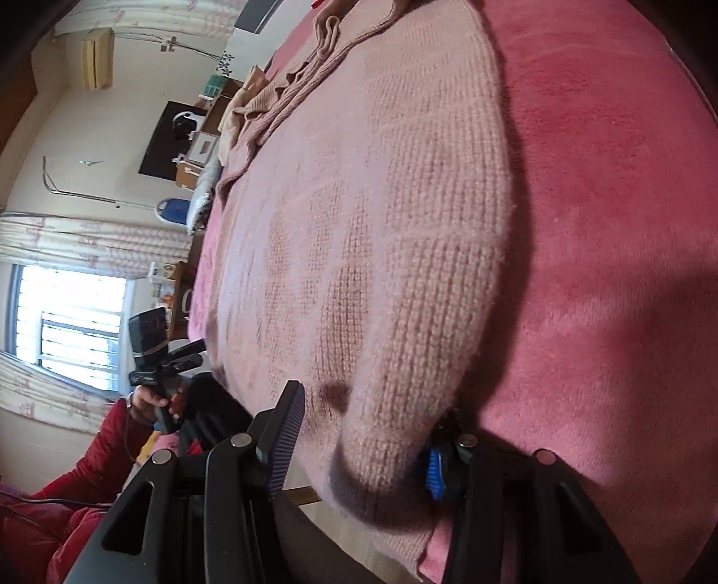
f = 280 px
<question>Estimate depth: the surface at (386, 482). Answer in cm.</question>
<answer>8.9 cm</answer>
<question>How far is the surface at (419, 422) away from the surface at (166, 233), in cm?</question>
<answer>226.8 cm</answer>
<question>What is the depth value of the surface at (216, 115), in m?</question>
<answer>1.604 m</answer>
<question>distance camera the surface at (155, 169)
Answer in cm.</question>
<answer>167.3 cm</answer>
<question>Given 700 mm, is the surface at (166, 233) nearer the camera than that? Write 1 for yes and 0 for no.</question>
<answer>0</answer>
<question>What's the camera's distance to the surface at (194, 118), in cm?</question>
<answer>151.0 cm</answer>
